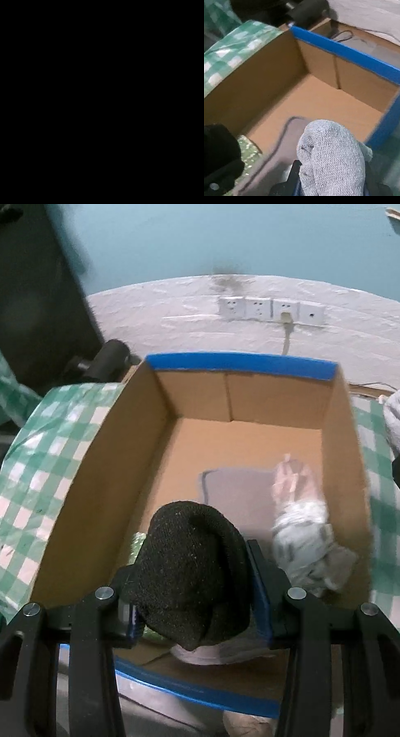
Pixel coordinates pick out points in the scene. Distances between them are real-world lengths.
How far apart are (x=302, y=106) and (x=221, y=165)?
0.764ft

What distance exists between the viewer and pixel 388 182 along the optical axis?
0.818ft

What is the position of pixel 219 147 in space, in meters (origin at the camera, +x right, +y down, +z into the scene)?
(-0.074, 0.042, 0.171)

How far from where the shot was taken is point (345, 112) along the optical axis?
1.154 feet

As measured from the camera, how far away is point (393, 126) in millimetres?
288

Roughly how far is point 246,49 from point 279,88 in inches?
7.85

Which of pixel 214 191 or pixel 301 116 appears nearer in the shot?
pixel 214 191

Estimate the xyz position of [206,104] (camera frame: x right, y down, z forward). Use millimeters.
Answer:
(-151, 7, 303)

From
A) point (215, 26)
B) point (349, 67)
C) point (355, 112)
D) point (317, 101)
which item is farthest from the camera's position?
point (215, 26)

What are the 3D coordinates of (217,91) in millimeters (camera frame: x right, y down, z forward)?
(-133, -13, 310)

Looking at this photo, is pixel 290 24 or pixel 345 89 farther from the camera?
pixel 290 24

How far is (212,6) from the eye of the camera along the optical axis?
1.883ft

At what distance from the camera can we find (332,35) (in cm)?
107.0

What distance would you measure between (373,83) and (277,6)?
0.804 m

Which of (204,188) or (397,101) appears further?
(397,101)

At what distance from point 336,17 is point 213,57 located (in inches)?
29.59

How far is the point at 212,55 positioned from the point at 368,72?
1.450ft

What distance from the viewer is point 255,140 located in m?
0.361

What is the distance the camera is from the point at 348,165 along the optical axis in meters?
0.093

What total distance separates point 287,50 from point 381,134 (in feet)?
0.749

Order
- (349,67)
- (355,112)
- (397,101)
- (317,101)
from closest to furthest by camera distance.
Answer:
1. (397,101)
2. (349,67)
3. (355,112)
4. (317,101)

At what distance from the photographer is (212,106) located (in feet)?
1.028

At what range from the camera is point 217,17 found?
0.612m
